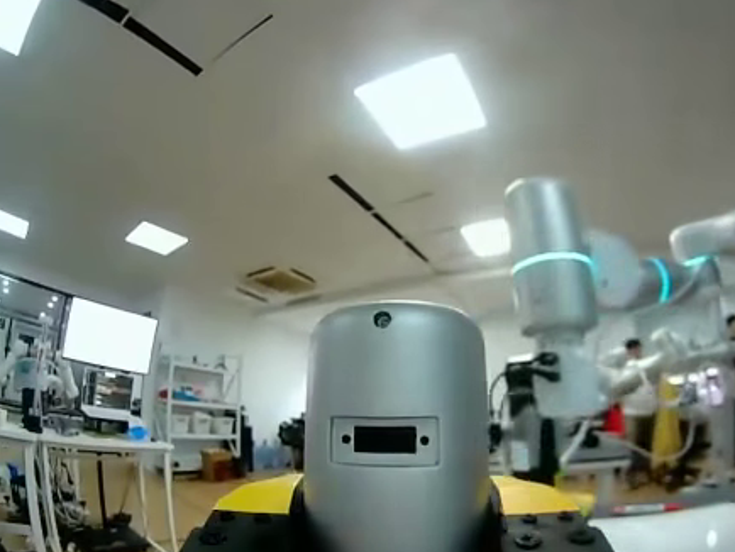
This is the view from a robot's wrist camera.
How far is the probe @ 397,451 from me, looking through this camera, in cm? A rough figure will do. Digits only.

7

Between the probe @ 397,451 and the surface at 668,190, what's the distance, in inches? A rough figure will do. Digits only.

134

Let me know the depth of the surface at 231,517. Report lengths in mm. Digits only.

70

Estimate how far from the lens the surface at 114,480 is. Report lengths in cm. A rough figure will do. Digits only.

268

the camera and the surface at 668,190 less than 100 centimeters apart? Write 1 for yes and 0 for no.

0

